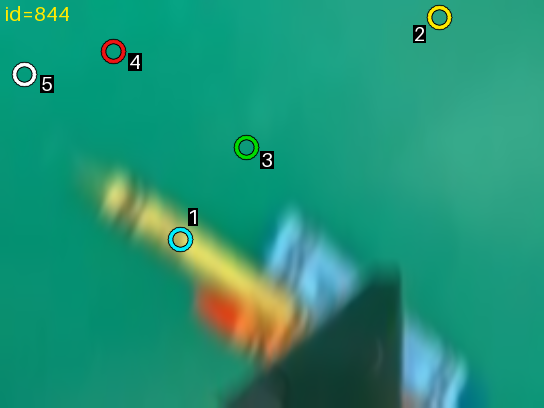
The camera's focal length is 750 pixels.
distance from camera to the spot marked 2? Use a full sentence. The spot marked 2 sits 23.5 centimeters from the camera.
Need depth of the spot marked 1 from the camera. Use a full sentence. The distance from the camera to the spot marked 1 comes out to 23.3 centimeters.
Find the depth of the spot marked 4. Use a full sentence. In this image, the depth of the spot marked 4 is roughly 23.5 centimeters.
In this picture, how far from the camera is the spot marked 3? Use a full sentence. The spot marked 3 sits 23.7 centimeters from the camera.
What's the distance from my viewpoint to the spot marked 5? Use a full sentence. The estimated depth of the spot marked 5 from the camera is 23.6 centimeters.
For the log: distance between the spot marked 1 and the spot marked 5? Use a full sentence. The direct distance between the spot marked 1 and the spot marked 5 works out to 6.6 centimeters.
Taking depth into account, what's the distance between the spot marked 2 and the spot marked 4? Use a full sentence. Measured point to point, the spot marked 2 and the spot marked 4 are 10.1 centimeters apart.
